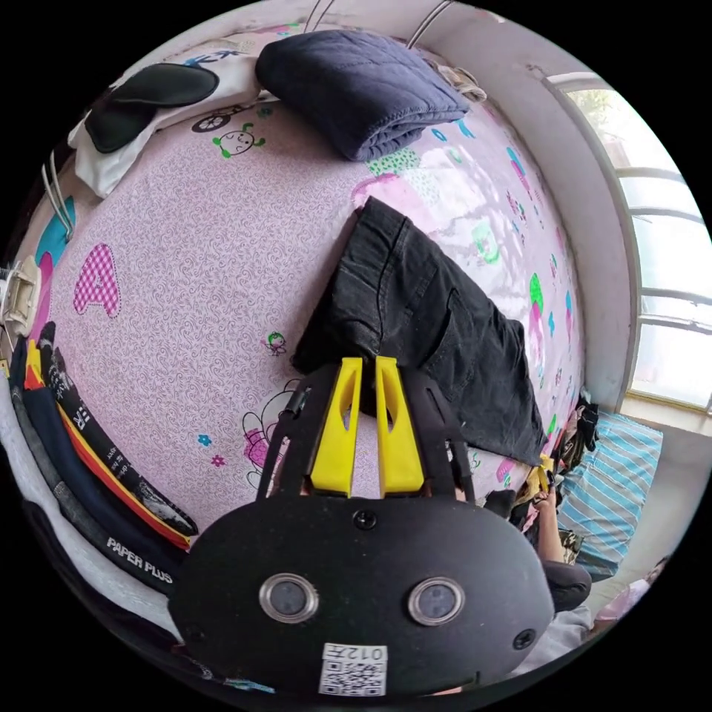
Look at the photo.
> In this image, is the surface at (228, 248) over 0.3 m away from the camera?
no
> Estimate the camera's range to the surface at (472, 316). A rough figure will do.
approximately 0.28 m
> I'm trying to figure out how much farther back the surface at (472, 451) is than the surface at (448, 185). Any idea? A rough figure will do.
approximately 0.10 m
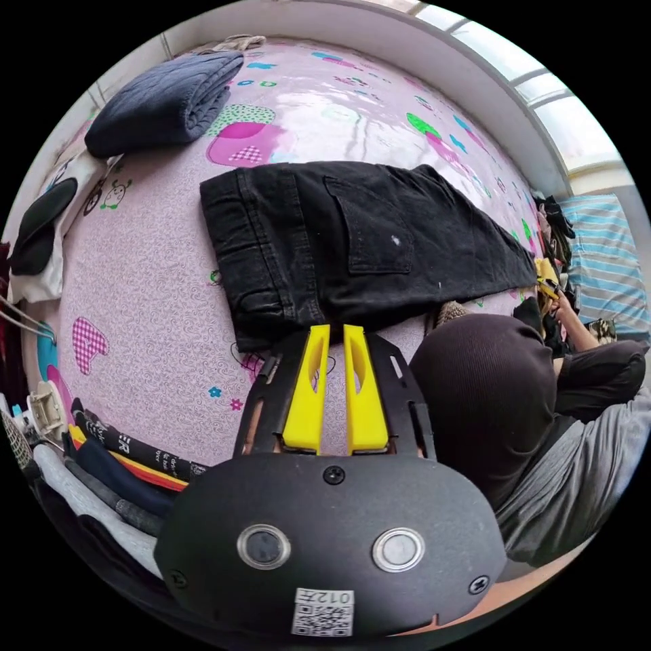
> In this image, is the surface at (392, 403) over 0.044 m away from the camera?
yes
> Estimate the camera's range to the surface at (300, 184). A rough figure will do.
approximately 0.18 m
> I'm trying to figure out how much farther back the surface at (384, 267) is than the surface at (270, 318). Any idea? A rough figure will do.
approximately 0.05 m
